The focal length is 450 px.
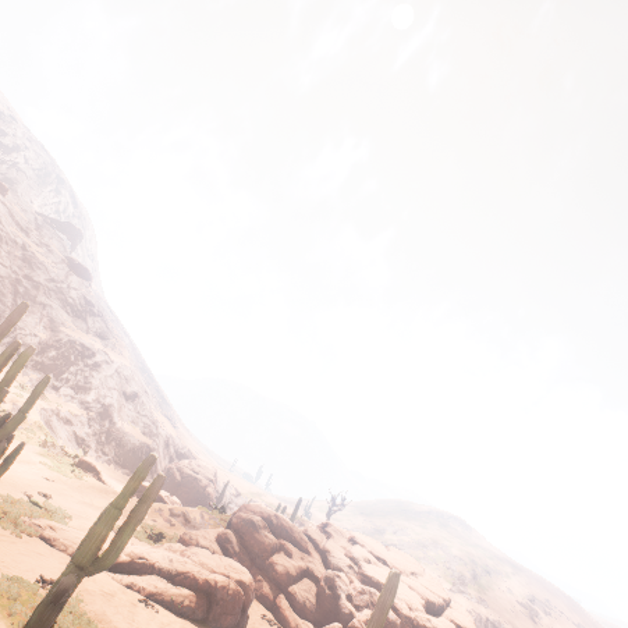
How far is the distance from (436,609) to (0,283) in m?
46.2

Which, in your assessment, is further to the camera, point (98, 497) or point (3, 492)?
point (98, 497)

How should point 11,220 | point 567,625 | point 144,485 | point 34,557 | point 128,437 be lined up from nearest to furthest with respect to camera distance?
point 34,557, point 144,485, point 128,437, point 11,220, point 567,625

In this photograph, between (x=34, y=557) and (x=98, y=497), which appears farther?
(x=98, y=497)

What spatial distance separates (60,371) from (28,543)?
34.6 meters

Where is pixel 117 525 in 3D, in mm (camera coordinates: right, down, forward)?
(-8365, 9007, 18469)

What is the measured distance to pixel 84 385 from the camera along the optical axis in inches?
1678

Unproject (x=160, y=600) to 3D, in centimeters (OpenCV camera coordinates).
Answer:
(-443, 827, 1256)

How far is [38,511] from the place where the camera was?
1458cm

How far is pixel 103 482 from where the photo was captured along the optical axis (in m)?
24.8

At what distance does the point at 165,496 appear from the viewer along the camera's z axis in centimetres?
3205

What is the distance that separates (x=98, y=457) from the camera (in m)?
38.6

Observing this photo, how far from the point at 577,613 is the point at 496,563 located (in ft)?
40.3

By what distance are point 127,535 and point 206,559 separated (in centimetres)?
804

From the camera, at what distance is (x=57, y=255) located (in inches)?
2290

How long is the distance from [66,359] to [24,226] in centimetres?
2413

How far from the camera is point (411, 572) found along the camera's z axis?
22.2 meters

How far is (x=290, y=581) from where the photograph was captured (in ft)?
58.9

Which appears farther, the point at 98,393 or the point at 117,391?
the point at 117,391

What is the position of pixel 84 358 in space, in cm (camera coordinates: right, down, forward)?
(-2356, 462, 4449)

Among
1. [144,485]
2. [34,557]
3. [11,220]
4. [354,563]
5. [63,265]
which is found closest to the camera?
[34,557]

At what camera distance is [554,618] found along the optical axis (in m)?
61.8

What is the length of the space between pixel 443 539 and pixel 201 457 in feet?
134
